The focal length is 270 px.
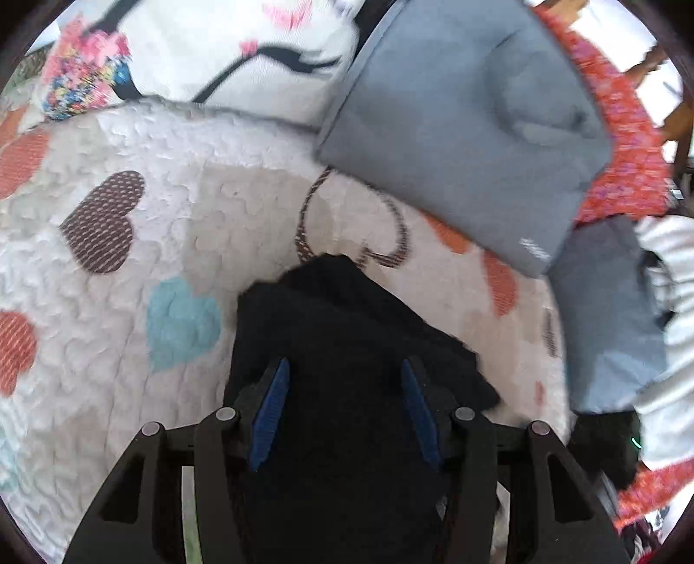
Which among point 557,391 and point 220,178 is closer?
point 220,178

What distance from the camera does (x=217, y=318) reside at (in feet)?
0.49

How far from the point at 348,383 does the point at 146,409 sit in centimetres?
11.8

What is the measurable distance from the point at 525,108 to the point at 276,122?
25.6 cm

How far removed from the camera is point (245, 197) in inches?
7.07

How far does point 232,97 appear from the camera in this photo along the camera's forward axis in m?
0.16

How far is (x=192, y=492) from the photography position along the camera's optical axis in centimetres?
10.2

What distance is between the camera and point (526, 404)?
10.14 inches

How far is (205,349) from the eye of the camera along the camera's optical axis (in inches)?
5.47

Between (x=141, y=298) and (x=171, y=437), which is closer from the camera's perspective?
(x=171, y=437)

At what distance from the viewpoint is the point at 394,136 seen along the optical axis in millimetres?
203

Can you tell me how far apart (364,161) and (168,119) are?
18.5 cm

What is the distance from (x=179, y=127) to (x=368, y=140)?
0.17 m

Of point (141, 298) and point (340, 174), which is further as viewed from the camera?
point (340, 174)

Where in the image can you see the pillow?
[225,48]

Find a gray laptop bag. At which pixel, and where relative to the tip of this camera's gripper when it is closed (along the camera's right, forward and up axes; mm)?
[468, 130], offset (118, 72, 189)

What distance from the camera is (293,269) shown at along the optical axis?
17.2 centimetres

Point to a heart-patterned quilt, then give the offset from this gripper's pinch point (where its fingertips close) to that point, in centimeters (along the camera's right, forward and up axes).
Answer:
[130, 269], offset (-13.6, -0.2, 4.9)

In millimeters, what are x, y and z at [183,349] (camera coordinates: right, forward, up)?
(-95, 133, -34)

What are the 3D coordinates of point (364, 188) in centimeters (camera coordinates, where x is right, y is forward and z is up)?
(1.7, 23.4, 9.6)
